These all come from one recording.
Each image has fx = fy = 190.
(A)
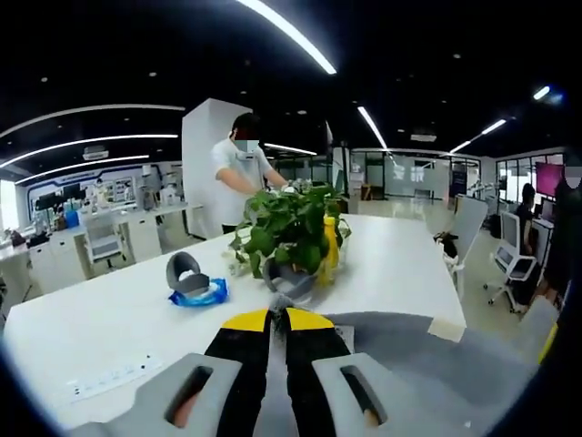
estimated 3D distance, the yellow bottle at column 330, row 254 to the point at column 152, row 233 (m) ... 2.42
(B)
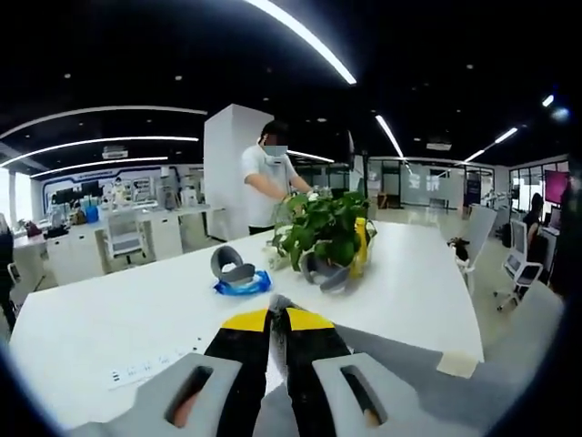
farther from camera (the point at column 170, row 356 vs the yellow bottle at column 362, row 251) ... yellow bottle at column 362, row 251
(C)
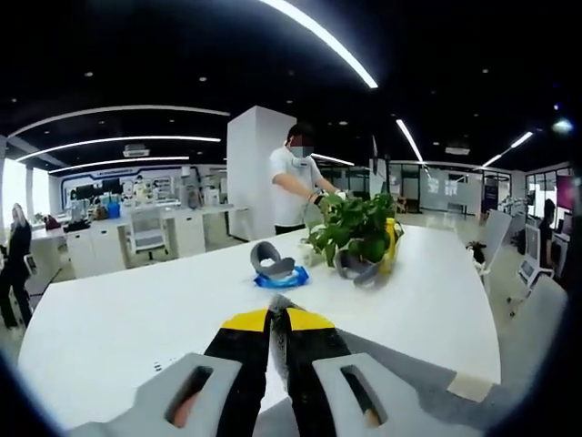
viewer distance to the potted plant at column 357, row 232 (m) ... 0.64
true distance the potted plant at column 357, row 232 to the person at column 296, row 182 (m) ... 0.81
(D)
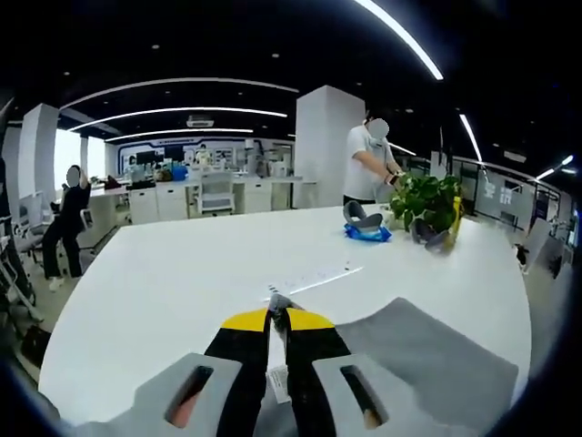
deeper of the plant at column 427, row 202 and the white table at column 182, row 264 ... plant
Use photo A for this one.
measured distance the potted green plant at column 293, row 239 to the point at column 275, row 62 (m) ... 2.99
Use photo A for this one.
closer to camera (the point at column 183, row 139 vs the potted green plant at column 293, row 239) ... potted green plant at column 293, row 239
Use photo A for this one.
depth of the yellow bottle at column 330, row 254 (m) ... 0.53
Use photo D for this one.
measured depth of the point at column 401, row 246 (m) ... 0.60
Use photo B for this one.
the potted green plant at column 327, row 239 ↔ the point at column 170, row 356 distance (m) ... 0.55
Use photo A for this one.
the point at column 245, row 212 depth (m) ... 0.64
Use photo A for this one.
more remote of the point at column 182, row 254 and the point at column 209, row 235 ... point at column 209, row 235
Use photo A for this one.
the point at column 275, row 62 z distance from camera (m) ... 2.20
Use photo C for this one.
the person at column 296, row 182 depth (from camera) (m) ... 1.36
